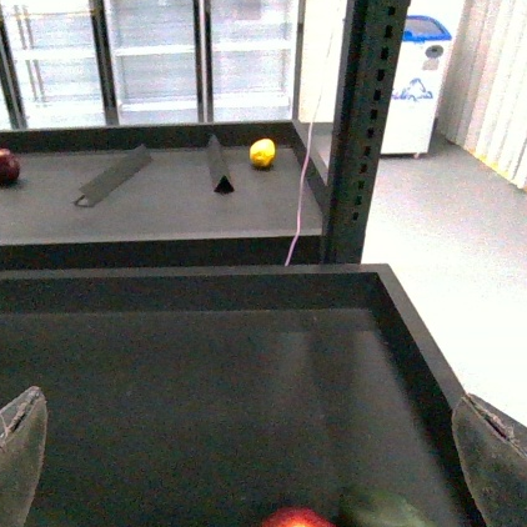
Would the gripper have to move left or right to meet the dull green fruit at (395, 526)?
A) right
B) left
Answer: A) right
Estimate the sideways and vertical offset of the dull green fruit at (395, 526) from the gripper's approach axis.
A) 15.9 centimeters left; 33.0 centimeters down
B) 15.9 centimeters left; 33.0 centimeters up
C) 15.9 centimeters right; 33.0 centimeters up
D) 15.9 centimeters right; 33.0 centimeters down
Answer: D) 15.9 centimeters right; 33.0 centimeters down
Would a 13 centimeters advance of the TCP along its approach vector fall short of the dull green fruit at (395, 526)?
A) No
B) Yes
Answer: B) Yes
